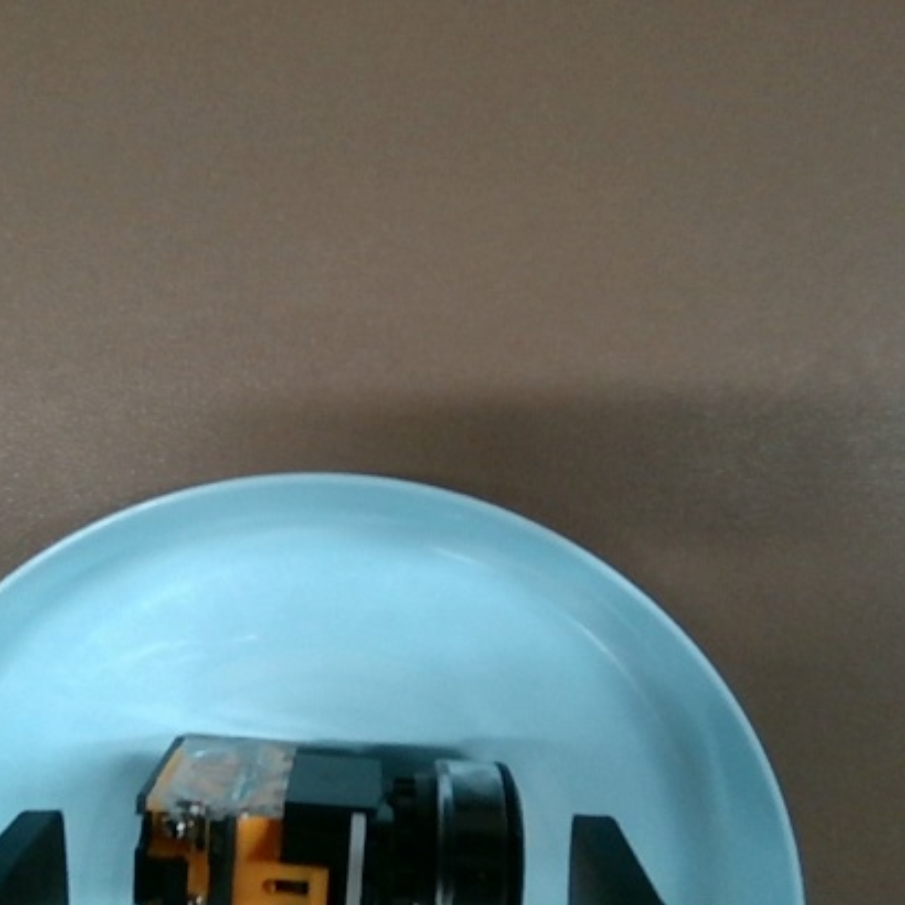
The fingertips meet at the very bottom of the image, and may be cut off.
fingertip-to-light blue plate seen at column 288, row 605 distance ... 5.0 centimeters
